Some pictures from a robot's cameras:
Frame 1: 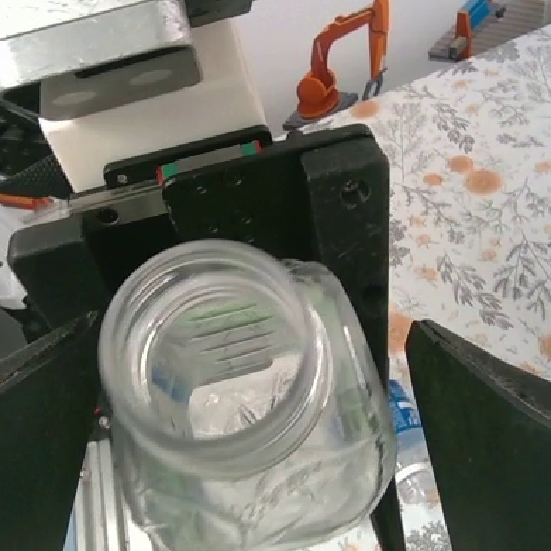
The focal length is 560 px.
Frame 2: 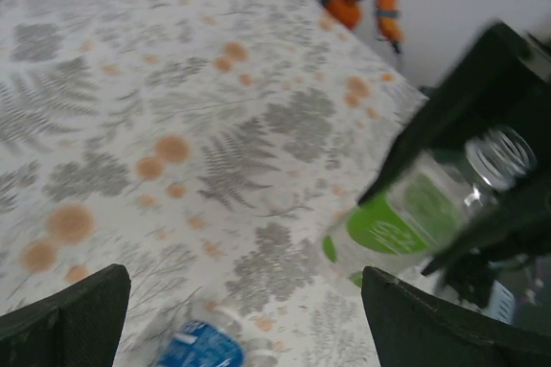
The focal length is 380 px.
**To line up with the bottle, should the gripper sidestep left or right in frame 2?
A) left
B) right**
B

